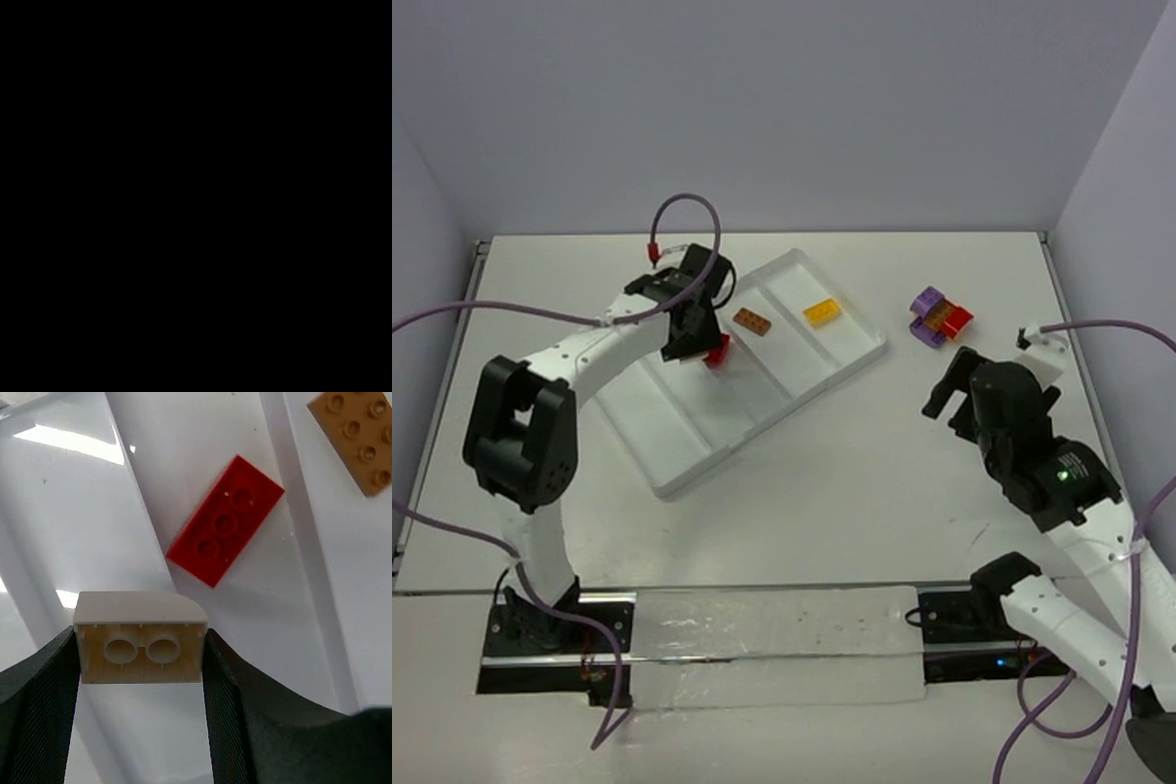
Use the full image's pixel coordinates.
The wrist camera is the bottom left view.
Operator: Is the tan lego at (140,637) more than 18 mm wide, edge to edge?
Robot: yes
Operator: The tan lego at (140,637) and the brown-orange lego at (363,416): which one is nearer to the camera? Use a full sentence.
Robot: Between the tan lego at (140,637) and the brown-orange lego at (363,416), the one closer to the camera is the tan lego.
